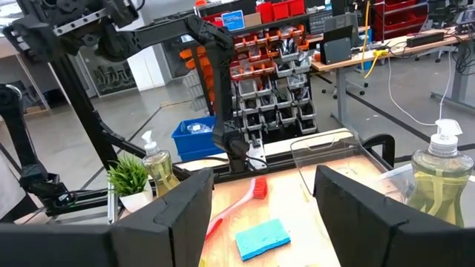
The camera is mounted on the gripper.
Suppose someone exchanges the positions of the bottle at x=442, y=166 and the blue sponge; where would the bottle at x=442, y=166 sit relative to the blue sponge in the photo, left or right? left
Which direction, right or left, should a viewer glance to move from the bottle at x=442, y=166 over to the blue sponge in this picture? left
In 'the bottle at x=442, y=166 is ___ the camera than the blue sponge', which phrase, farther from or closer to, would make the sentence wrong? farther from
Of the statements the bottle at x=442, y=166 is nearer or the blue sponge is nearer, regarding closeness to the lens, which one is an error? the blue sponge is nearer
If the items were numbered upward starting from the bottom of the picture, which of the blue sponge or the bottle at x=442, y=166 gets the smaller number? the blue sponge
